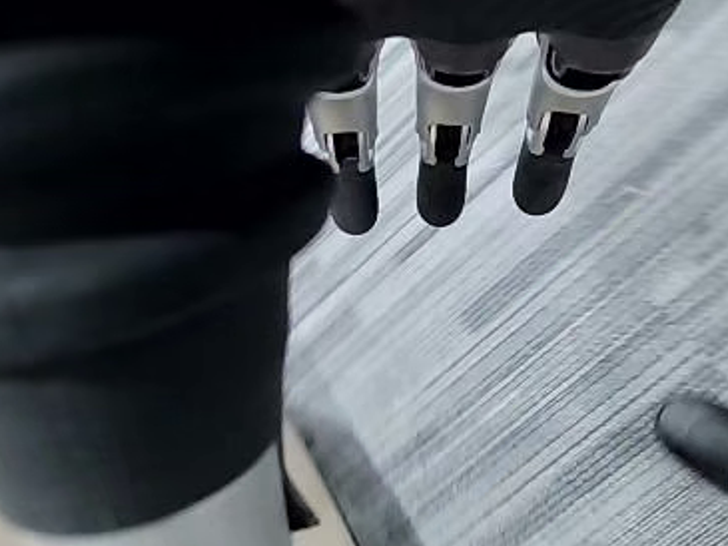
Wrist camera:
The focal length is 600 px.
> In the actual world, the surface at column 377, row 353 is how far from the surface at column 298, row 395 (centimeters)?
12.2
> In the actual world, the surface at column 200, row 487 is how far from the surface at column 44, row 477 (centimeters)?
1.7
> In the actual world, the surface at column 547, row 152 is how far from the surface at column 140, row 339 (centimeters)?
12.1
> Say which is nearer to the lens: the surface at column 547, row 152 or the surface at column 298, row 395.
surface at column 547, row 152
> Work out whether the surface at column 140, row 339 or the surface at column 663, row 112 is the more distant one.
surface at column 663, row 112
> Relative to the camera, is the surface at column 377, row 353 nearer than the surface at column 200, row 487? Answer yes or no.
No
